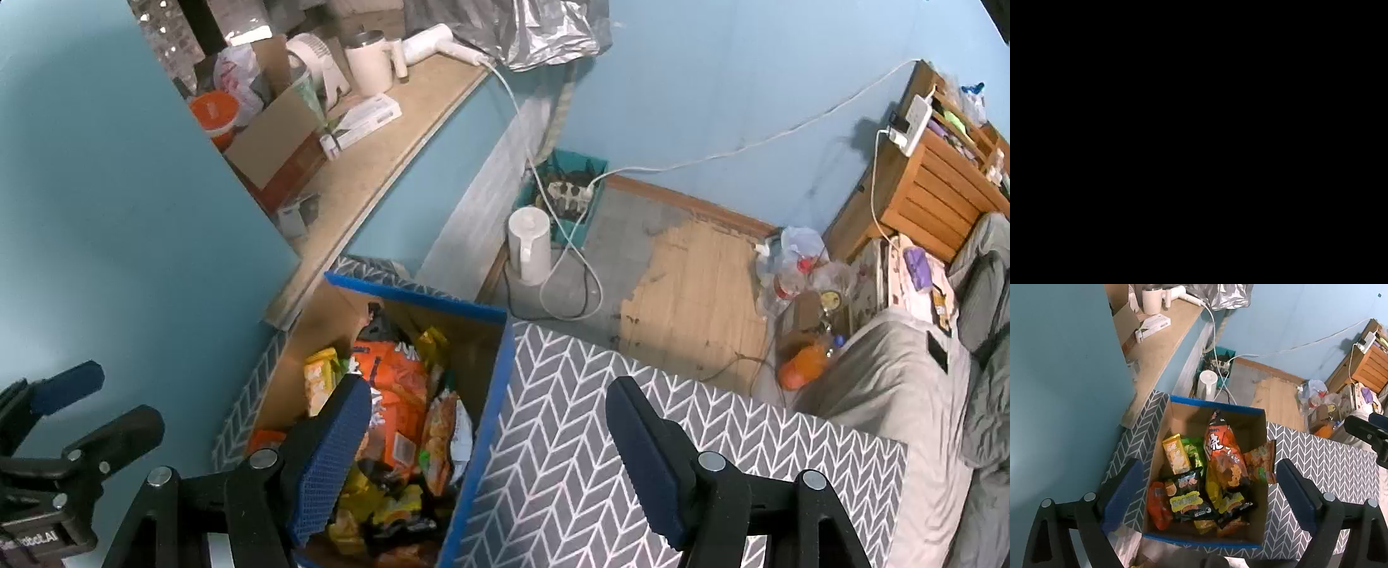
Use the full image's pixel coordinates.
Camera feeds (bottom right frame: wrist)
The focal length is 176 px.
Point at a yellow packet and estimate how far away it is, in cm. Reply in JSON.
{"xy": [1176, 454], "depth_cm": 34.7}
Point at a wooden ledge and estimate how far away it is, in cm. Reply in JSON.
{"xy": [1158, 349], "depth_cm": 55.1}
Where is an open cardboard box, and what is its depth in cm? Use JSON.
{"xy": [1209, 404], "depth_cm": 38.5}
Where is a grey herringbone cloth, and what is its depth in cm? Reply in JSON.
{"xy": [1319, 460], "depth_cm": 44.2}
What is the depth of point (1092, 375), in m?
0.262
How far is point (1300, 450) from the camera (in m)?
0.456
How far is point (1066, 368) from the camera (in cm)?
19.4
